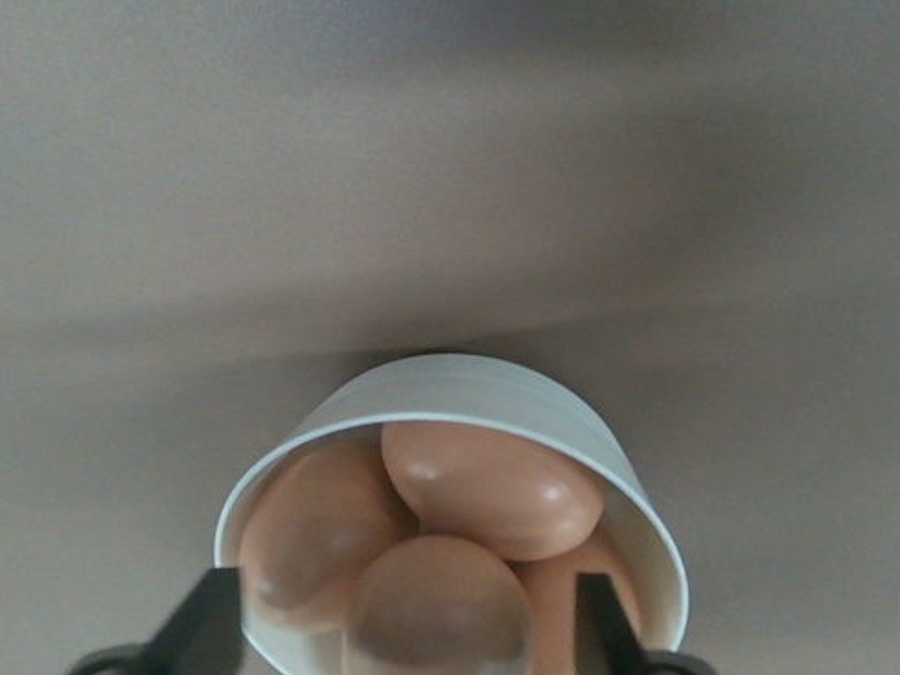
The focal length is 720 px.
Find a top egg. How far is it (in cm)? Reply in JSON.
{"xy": [437, 637], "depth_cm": 14.8}
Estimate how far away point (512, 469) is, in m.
0.16
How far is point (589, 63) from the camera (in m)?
0.15
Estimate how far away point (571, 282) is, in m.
0.18
